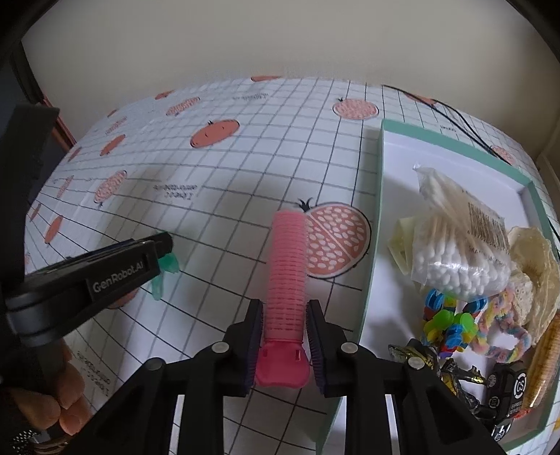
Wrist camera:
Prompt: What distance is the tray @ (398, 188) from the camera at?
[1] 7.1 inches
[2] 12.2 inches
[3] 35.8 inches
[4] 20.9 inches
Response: 1

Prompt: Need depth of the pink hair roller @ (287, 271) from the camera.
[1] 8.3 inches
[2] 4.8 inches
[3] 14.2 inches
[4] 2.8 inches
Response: 2

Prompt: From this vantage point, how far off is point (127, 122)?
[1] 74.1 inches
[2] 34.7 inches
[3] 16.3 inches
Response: 3

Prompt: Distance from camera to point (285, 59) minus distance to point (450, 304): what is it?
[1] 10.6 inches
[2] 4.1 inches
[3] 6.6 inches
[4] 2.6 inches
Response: 1

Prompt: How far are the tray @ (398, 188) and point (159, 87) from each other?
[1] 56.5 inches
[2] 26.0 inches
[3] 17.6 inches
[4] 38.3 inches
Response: 2

